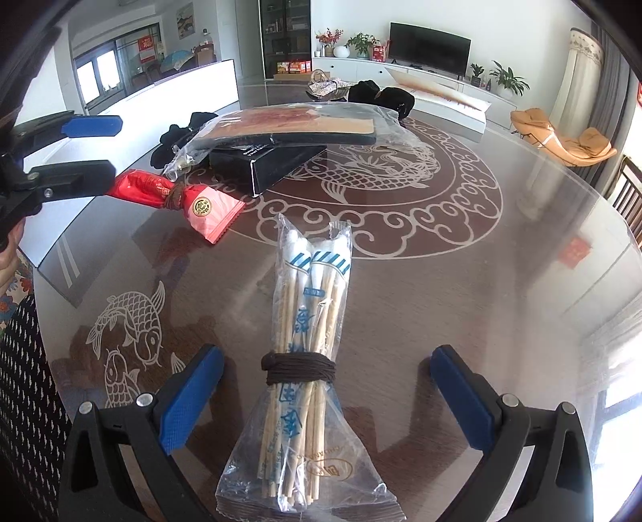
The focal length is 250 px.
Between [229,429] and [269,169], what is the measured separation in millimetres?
181

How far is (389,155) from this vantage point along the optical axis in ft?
0.765

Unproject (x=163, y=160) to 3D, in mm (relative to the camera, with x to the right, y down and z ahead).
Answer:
(-190, -139, 225)

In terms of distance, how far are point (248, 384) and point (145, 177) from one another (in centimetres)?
16.2

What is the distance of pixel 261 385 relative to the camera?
10.9 cm

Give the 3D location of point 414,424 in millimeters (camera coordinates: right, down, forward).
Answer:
(43, 70, 96)

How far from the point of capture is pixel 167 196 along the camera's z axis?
5.96 inches

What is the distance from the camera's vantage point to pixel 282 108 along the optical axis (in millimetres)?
203

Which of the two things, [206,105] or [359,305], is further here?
[206,105]

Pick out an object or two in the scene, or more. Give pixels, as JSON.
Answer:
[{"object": "glass-topped round table", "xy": [462, 305]}]

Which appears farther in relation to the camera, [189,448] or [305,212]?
[305,212]

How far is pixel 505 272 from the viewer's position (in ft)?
0.479

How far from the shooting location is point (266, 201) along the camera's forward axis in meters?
0.187

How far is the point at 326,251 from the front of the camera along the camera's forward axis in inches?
4.30

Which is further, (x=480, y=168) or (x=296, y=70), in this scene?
(x=296, y=70)

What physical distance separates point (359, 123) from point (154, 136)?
0.339 metres

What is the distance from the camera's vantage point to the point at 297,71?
2.206 metres

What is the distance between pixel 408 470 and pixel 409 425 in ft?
0.075
